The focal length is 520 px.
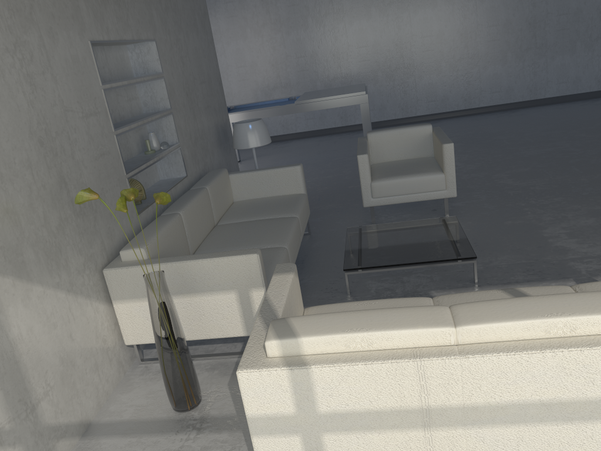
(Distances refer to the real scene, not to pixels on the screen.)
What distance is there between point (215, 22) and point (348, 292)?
259 inches

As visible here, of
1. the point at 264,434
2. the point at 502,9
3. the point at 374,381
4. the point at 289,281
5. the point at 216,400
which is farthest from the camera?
the point at 502,9

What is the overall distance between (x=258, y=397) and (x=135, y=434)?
3.25 feet

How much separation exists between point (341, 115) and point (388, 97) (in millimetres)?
818

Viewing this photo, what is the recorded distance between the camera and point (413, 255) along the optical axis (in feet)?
10.3

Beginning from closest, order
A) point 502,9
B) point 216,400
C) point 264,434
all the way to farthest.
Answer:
point 264,434, point 216,400, point 502,9

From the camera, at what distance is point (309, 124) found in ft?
28.8

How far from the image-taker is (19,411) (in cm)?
196

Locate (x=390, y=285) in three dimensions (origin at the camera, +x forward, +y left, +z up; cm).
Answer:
(323, -56, -37)

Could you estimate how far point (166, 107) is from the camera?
3768 mm

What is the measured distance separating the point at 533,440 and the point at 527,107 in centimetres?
778

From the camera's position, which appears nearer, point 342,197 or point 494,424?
point 494,424

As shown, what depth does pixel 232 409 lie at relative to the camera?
2.33 m

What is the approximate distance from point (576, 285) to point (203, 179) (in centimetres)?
259

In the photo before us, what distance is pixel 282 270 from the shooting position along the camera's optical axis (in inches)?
87.4

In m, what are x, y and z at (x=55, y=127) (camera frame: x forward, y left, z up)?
(2.38, 1.12, 0.45)

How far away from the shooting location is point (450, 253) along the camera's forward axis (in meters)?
3.08

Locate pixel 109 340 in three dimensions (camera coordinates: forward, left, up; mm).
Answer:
(2628, 965, -579)

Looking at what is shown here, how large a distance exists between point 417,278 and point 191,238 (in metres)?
1.44

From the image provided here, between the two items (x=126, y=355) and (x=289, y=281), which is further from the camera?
(x=126, y=355)

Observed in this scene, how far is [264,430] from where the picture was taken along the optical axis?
162cm

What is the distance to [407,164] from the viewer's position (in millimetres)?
4471

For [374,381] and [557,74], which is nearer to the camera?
[374,381]
